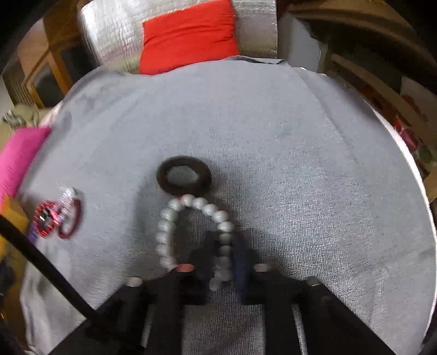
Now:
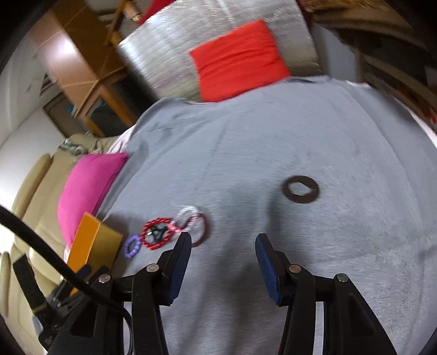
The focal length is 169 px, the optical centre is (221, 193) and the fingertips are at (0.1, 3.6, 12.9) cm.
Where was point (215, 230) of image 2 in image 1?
[85, 221]
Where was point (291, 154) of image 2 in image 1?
[191, 130]
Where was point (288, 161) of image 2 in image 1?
[183, 138]
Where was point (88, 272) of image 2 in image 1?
out of view
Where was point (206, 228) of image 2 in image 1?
[78, 218]
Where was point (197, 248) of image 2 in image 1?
[68, 241]
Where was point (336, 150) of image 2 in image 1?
[255, 129]
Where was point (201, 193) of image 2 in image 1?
[84, 174]
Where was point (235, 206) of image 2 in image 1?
[105, 193]
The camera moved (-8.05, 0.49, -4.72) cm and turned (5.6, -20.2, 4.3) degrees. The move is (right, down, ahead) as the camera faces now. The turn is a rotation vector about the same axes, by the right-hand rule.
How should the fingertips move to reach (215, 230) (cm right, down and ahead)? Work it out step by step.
Match in image 1: (85, 221)
Lens distortion: too large to triangulate
Depth ≈ 21.8 cm
Right of the camera = (x − centre x) × depth ÷ focal length = (215 − 221) × 21.8 ÷ 169 = -0.8 cm
Down from the camera = (y − centre y) × depth ÷ focal length = (230 − 193) × 21.8 ÷ 169 = 4.8 cm
From the fingertips = (right, down, depth) − fingertips = (-0.8, 4.8, 21.8) − (0.1, 3.6, 12.9) = (-0.9, 1.2, 8.9) cm
Between the fingers? no
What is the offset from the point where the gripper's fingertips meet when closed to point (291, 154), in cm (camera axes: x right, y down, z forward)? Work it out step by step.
Match in image 1: (191, 130)
Lens distortion: too large to triangulate
Depth ≈ 23.7 cm
Right of the camera ≈ 10.7 cm
Down from the camera ≈ -5.9 cm
From the fingertips = (right, down, depth) − fingertips = (10.7, -5.9, 23.7) − (0.1, 3.6, 12.9) = (10.6, -9.5, 10.8) cm
Between the fingers? no
